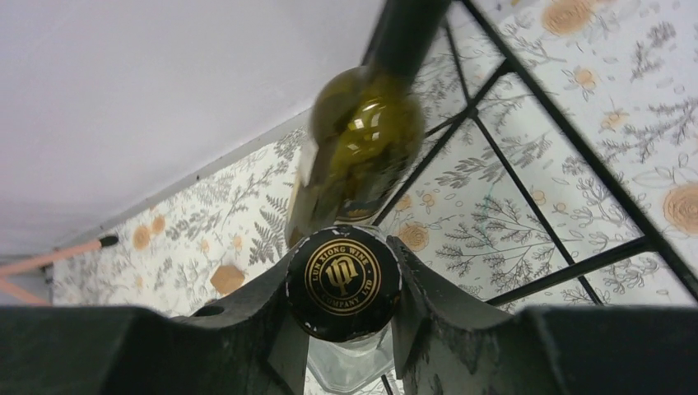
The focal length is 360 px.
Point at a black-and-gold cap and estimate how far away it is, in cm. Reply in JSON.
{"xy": [342, 276], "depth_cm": 10.1}
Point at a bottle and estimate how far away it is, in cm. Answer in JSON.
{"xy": [360, 150], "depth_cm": 20.5}
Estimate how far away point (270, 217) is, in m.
0.44
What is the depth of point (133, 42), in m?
0.29
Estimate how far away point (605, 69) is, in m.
0.31
